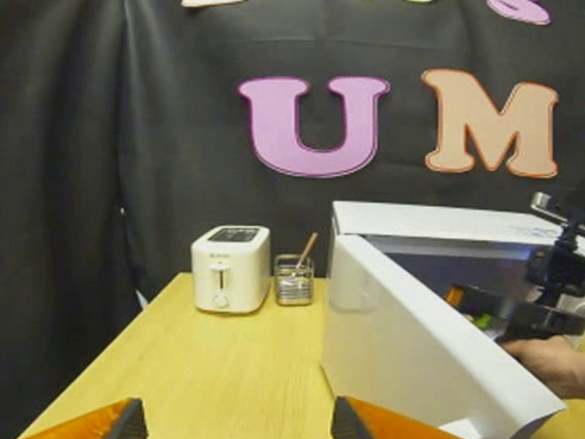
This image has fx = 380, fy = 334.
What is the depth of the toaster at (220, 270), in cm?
70.6
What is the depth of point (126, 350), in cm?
59.3
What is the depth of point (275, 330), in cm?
65.8
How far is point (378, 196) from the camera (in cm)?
79.5
